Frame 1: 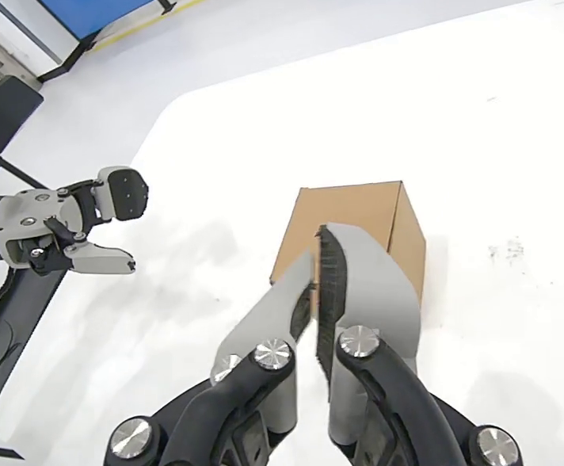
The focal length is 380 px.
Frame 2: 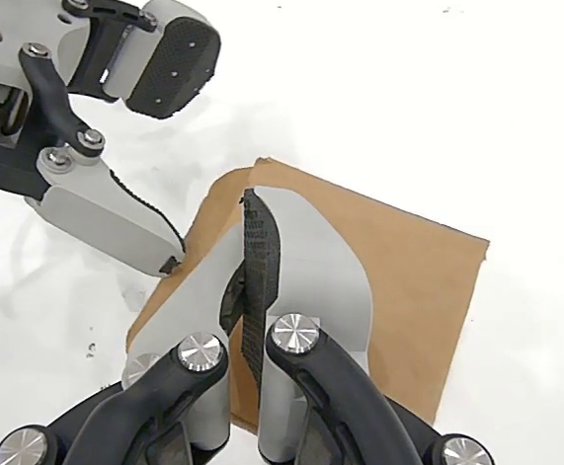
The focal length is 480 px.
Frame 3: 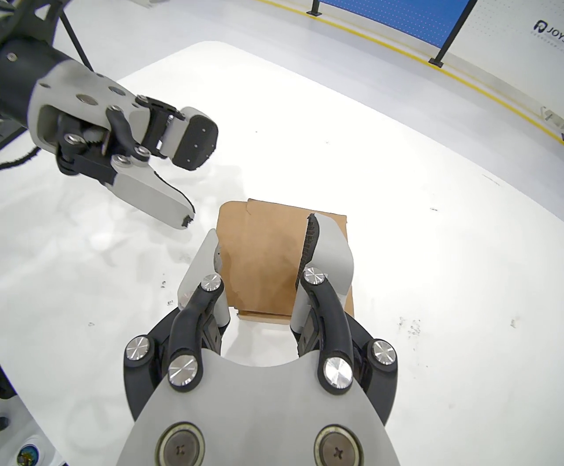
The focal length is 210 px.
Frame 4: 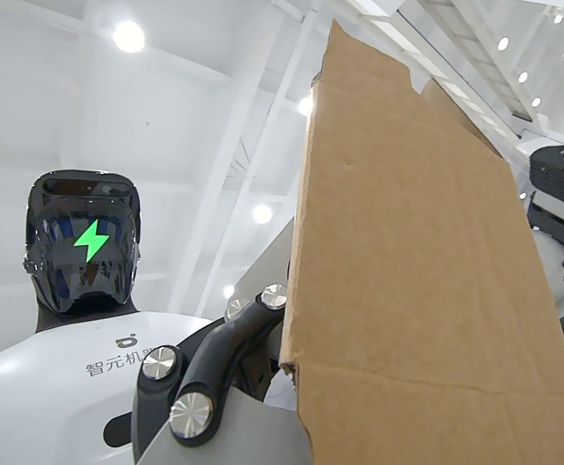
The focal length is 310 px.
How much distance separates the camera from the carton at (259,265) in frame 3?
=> 136 millimetres.
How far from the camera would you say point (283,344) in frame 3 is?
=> 201 millimetres.
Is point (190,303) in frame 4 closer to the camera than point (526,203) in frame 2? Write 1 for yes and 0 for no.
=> 0
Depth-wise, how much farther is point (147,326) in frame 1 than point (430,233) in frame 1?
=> 123 millimetres.
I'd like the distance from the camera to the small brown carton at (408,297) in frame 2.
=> 147 millimetres.
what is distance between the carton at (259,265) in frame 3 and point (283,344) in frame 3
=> 111 millimetres.
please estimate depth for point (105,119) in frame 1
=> 2659 millimetres.
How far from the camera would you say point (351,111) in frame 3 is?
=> 359 millimetres.
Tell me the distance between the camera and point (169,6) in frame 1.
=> 3241 millimetres.
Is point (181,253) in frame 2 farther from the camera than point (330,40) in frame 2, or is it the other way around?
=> Point (330,40) in frame 2.
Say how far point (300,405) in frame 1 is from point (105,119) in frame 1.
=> 2798 millimetres.
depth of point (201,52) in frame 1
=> 2506 millimetres.
